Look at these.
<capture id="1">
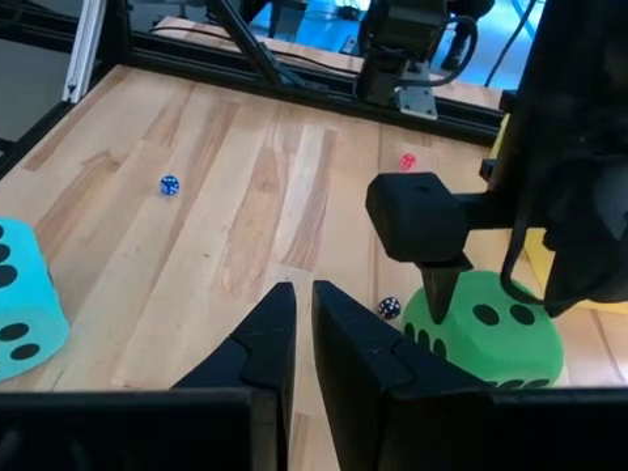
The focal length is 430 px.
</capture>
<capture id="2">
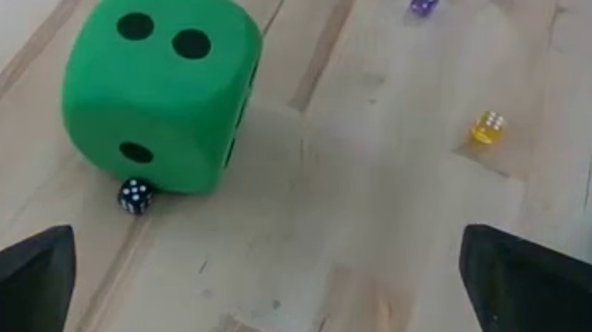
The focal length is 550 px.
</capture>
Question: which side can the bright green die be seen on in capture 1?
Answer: right

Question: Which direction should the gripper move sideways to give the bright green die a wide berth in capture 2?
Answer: right

